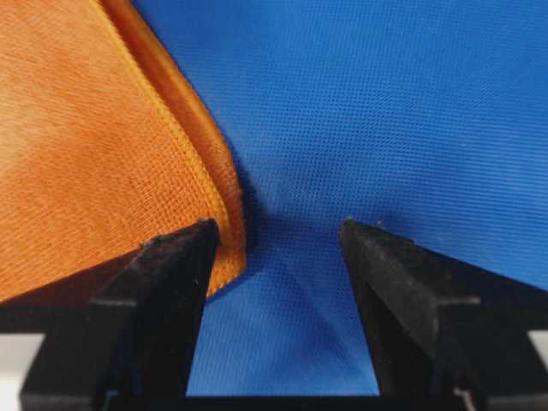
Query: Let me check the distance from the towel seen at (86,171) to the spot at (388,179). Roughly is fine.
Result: Approx. 11 cm
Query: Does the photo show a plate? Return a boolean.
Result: False
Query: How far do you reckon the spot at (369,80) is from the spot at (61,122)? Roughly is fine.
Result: Approx. 11 cm
